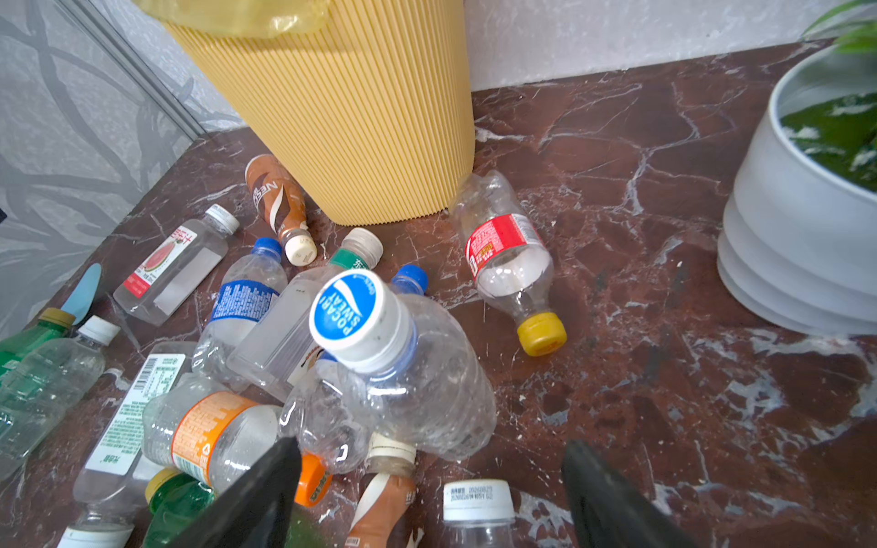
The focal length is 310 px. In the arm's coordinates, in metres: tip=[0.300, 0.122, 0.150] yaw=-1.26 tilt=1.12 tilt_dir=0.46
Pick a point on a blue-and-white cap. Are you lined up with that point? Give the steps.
Blue-and-white cap: at (361, 320)
Spot straight below the gripper: (478, 482)
Error right in the picture ≈ -0.014 m
Error up in the picture ≈ 0.034 m
Picture right, in the arm's axes = (cos(yaw), sin(yaw)) = (cos(-1.26), sin(-1.26)) = (0.306, -0.952)
Picture up, in the arm's axes = (-sin(yaw), cos(yaw)) = (0.952, 0.306)
Move = error right × picture right + error up × picture up = -0.014 × (0.306, -0.952) + 0.034 × (0.952, 0.306) = (0.028, 0.024) m
Target = tip + move = (0.300, 0.122) + (0.028, 0.024) = (0.328, 0.146) m
Length of the move = √(0.028² + 0.024²) = 0.037 m
Lined up (within 0.02 m)? 0.037 ≥ 0.02, so no
